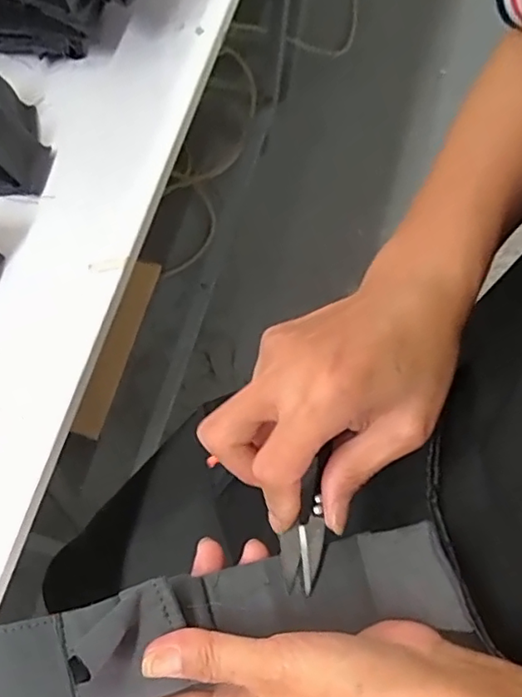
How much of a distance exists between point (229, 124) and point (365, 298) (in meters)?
1.291

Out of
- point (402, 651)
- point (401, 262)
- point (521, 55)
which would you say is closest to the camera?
point (402, 651)

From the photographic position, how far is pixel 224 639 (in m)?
0.210

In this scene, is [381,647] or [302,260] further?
[302,260]

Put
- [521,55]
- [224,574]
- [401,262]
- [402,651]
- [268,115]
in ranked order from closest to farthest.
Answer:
[402,651]
[224,574]
[401,262]
[521,55]
[268,115]

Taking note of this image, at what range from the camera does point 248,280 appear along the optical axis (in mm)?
1529

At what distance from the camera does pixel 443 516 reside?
0.324 meters

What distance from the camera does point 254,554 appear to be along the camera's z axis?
255mm

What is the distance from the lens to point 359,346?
24.1 centimetres

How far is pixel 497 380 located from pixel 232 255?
1.220 meters

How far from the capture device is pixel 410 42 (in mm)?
1770

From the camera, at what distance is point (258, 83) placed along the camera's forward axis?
149.5 centimetres

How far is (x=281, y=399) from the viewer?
23.6 centimetres

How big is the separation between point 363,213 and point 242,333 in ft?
1.439

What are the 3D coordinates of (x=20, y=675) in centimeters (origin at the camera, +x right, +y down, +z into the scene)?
(-10.1, 13.9, 21.0)

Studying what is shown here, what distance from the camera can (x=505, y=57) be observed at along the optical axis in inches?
13.89

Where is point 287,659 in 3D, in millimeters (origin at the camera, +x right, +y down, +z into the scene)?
(10, 113, 194)

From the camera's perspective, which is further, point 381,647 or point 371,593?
point 371,593

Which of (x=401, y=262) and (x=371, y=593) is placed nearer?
(x=371, y=593)

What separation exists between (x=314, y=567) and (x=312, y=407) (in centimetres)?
7.7

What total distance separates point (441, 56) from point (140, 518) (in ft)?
5.263

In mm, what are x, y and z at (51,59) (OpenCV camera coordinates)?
(-183, -231, 543)

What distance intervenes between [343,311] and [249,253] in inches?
50.54
